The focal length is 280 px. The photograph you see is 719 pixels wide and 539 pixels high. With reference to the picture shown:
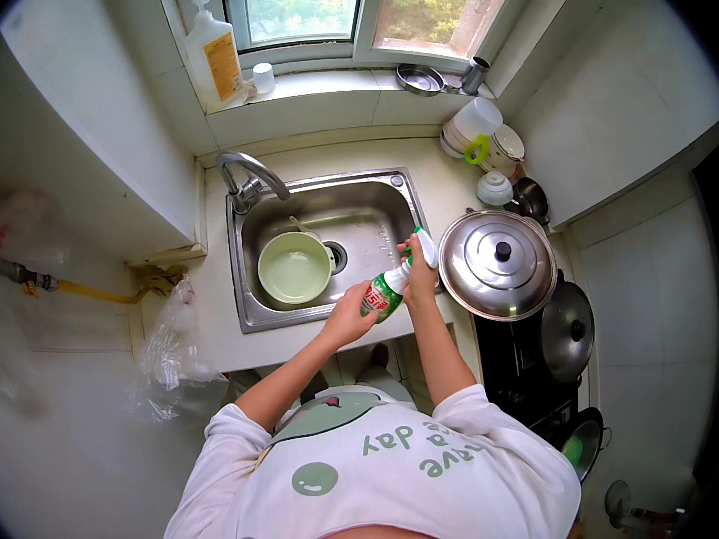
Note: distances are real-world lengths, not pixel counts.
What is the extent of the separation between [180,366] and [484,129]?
35.59 inches

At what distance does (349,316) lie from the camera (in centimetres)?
42.7

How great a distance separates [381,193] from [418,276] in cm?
39.5

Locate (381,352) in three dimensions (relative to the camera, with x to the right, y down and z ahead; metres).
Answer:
(0.112, 0.416, 1.338)

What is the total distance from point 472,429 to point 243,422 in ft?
0.934

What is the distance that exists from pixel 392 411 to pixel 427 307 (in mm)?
201

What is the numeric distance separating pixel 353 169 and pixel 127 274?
2.299ft

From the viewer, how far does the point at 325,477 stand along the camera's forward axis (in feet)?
0.639

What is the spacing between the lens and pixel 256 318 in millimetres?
620

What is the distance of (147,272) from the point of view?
57.5 cm

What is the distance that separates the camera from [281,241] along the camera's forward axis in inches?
37.63

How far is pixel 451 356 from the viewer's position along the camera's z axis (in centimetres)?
41.3

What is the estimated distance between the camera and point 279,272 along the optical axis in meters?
0.840

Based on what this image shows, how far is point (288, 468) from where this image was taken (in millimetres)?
209

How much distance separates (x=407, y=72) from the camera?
622mm

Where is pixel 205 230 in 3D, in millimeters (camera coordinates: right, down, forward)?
(-408, -108, 648)

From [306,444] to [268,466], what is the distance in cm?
4.9

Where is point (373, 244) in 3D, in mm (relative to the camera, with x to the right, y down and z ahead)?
(44, -80, 881)
